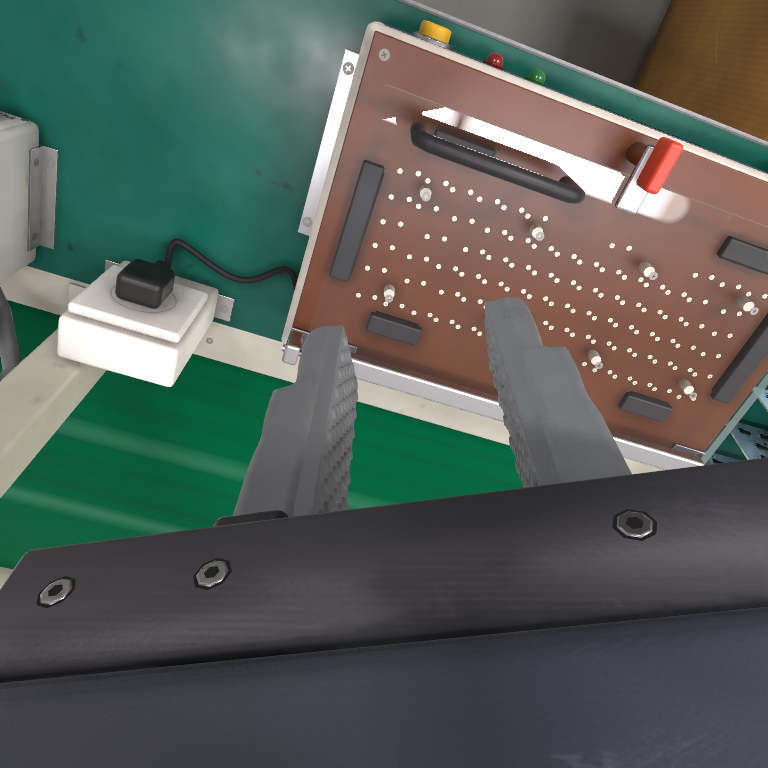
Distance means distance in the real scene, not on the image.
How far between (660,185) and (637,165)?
0.081ft

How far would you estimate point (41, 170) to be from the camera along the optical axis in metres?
0.508

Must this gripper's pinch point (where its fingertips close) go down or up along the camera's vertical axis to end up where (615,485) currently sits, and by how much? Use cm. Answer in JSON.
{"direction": "down", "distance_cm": 2.3}

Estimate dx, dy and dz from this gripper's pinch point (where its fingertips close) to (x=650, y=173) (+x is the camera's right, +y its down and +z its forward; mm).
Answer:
(157, -121, 212)

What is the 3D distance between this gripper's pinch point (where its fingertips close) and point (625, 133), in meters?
0.331

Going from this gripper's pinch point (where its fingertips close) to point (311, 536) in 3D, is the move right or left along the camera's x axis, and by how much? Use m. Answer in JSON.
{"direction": "left", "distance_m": 0.019}

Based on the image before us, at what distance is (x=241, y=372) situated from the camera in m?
0.621

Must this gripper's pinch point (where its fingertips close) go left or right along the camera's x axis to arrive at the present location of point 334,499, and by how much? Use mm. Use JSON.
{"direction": "left", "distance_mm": 19}

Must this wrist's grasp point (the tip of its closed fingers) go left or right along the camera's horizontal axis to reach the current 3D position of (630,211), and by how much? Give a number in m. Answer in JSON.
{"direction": "right", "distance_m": 0.157}

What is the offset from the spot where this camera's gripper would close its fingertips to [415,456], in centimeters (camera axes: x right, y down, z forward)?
(2.6, 9.2, 51.0)

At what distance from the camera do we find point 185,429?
66.1 centimetres

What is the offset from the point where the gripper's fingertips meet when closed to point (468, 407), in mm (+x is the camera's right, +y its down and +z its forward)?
(60, 30, 331)

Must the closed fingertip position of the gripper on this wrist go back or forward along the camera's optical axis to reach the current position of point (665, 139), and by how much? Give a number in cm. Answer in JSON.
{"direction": "forward", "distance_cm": 20.7}

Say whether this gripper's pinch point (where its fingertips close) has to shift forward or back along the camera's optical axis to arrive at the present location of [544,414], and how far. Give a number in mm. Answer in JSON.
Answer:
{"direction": "back", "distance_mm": 54}

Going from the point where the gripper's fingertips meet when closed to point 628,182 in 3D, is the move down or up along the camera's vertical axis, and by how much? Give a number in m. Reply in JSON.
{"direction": "up", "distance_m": 0.122}

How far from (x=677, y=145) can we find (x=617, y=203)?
0.051 meters

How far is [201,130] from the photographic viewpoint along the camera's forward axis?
1.613 ft

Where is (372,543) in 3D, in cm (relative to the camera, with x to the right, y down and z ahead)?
(-0.1, 1.9, 7.3)

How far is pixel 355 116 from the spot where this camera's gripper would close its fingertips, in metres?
0.299

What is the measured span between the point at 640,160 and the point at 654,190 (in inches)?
1.03
